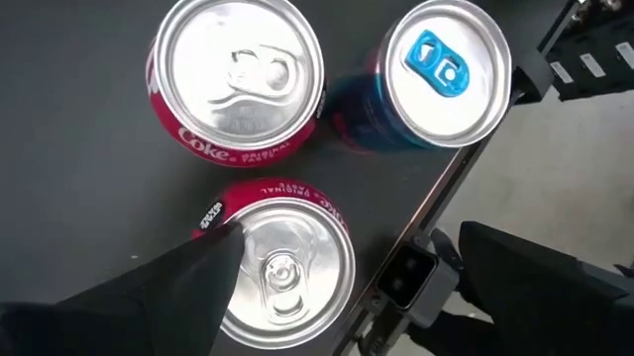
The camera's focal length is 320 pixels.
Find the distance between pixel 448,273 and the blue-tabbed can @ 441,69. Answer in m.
0.16
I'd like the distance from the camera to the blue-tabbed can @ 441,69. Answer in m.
0.11
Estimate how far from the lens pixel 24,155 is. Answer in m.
0.17
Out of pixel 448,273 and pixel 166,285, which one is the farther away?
pixel 448,273
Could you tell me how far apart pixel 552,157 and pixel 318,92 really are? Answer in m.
1.55
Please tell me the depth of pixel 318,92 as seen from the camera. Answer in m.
0.11
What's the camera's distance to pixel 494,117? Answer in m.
0.12
